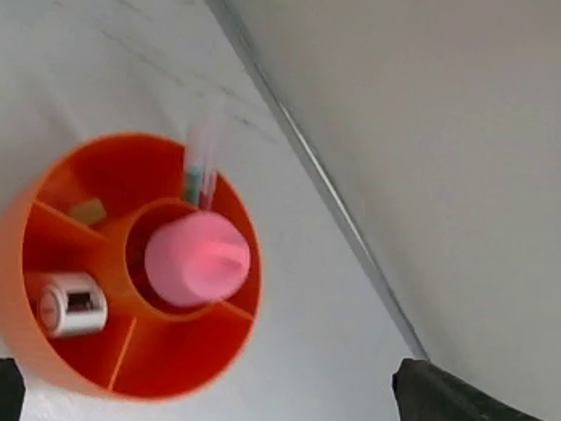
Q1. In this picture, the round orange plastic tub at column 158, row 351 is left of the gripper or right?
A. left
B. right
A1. A

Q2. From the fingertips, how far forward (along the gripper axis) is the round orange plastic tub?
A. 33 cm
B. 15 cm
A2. B

